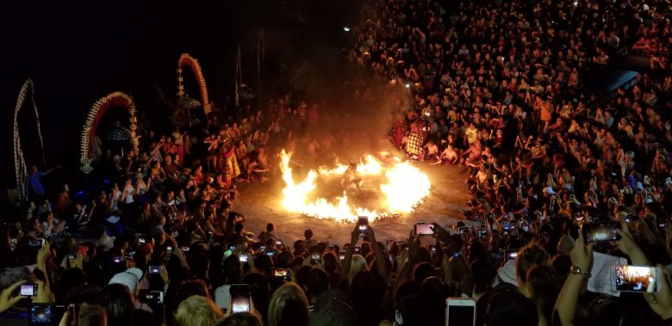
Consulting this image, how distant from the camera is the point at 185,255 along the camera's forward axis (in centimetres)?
791

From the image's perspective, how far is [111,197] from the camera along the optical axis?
12.1 m

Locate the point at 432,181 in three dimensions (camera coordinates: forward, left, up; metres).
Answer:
(15.74, -2.43, -0.46)

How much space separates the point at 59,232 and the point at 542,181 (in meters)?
10.0

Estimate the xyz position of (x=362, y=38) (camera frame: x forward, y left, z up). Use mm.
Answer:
(22906, -967, 4596)

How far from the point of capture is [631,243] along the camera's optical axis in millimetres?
3471

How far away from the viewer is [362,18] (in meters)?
25.8

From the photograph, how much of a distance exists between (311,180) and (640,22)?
11.8 m

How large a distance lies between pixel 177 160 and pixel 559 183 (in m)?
8.55

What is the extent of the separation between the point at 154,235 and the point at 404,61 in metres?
13.6

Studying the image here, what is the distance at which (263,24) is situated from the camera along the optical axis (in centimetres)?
2462

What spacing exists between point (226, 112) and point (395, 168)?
21.3 feet

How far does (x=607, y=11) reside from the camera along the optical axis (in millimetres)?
20594

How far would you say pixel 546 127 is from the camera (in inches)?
629

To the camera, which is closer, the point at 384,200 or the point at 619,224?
the point at 619,224

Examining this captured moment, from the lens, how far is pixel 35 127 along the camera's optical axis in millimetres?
12562

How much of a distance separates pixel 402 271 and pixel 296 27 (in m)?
22.0

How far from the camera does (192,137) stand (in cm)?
1614

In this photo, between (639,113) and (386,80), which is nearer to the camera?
(639,113)

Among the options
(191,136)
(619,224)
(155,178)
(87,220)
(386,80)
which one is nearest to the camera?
(619,224)

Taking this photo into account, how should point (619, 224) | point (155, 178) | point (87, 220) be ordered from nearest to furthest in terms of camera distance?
point (619, 224)
point (87, 220)
point (155, 178)

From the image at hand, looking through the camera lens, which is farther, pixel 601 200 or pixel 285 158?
pixel 285 158

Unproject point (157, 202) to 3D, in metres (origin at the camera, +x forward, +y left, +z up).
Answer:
(12.55, 3.60, -0.80)
